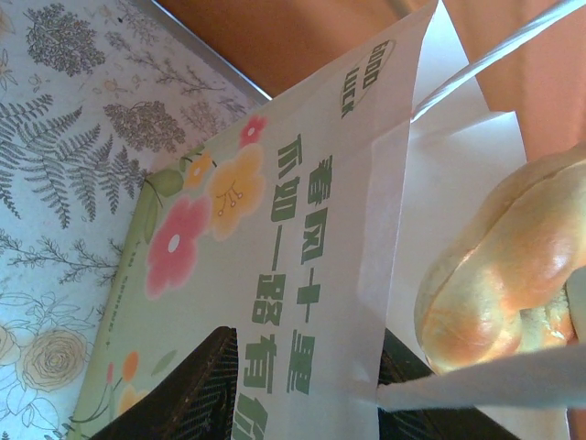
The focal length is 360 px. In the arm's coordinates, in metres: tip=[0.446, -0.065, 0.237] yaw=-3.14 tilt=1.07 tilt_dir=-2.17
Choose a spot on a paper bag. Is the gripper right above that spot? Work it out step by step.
Paper bag: pixel (263, 236)
Spot straight below the gripper: (64, 345)
Offset right in the picture ≈ 0.026 m
Offset up in the picture ≈ 0.046 m
Picture right, in the arm's axes = (cos(yaw), sin(yaw)) = (cos(-3.14), sin(-3.14)) = (-1.000, -0.002)
Picture up, in the arm's axes = (-sin(yaw), cos(yaw)) = (0.002, -1.000)
Move = offset right × picture right + offset up × picture up = 0.026 × (-1.000, -0.002) + 0.046 × (0.002, -1.000) = (-0.026, -0.046) m
New position = tip + move = (0.446, -0.065) + (-0.026, -0.046) = (0.420, -0.111) m
Distance to move = √((-0.026)² + (-0.046)²) = 0.053 m
Lined up (within 0.02 m)? 0.053 ≥ 0.02, so no
